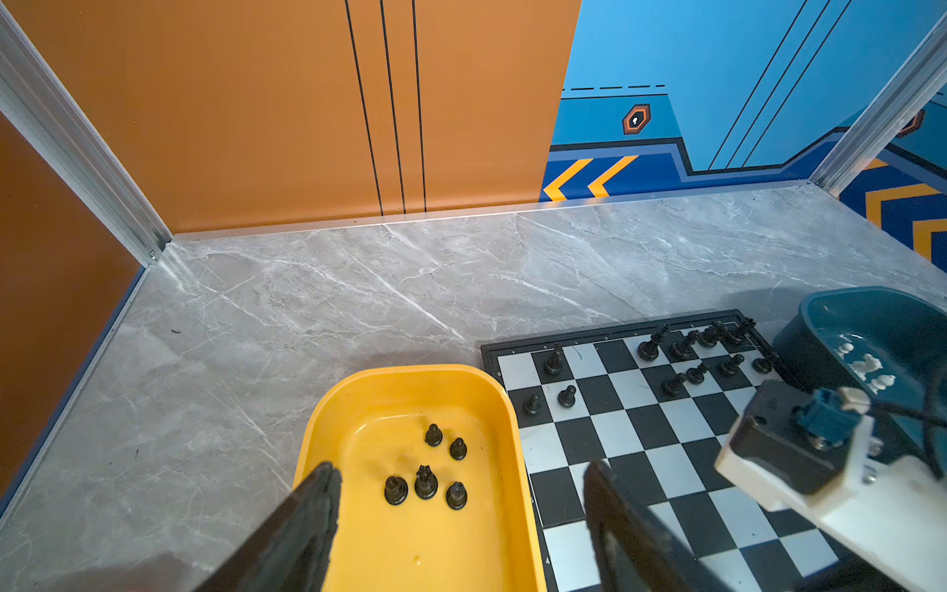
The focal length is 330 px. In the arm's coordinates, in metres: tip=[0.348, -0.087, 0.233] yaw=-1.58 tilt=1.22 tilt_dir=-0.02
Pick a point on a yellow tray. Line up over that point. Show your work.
Yellow tray: pixel (416, 545)
Where the gripper would land: (447, 571)
Gap right in the picture ≈ -0.025 m
Gap up in the picture ≈ 0.015 m
Picture right, in the arm's axes = (cos(yaw), sin(yaw)) = (cos(-1.58), sin(-1.58)) = (-0.009, -1.000)
Picture up, in the arm's axes = (-sin(yaw), cos(yaw)) = (1.000, -0.009)
Move = gap right × picture right + gap up × picture up = -0.025 × (-0.009, -1.000) + 0.015 × (1.000, -0.009) = (0.015, 0.025) m
Target = tip + move = (0.348, -0.087) + (0.015, 0.025) = (0.363, -0.062) m
Length of the move = √(0.015² + 0.025²) = 0.029 m
Lined up to begin with (within 0.02 m)? 0.029 ≥ 0.02, so no
